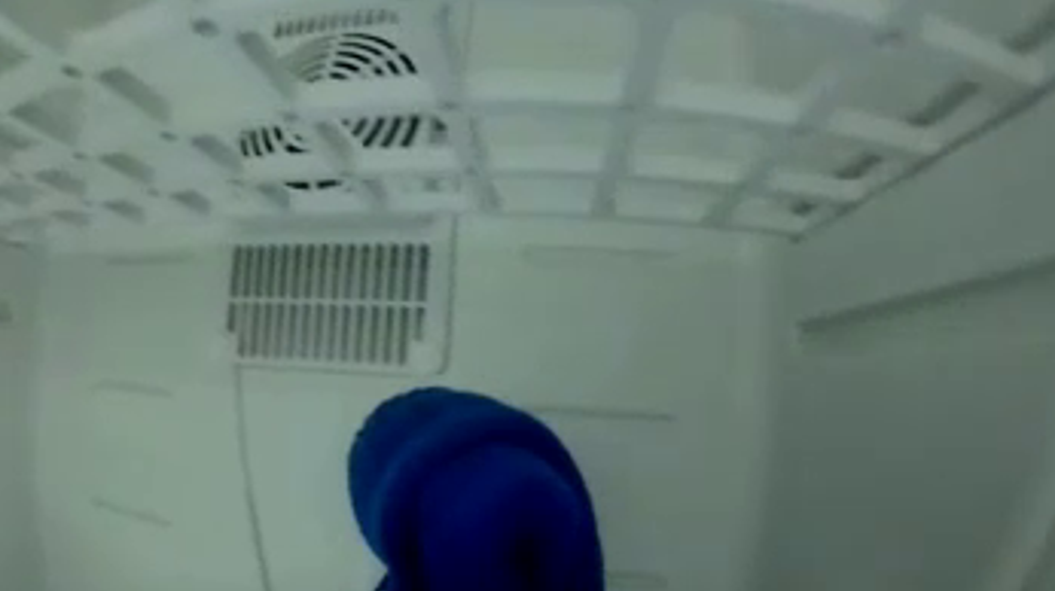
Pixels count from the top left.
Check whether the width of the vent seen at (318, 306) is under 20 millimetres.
no

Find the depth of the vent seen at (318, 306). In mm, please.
The vent seen at (318, 306) sits about 180 millimetres away.

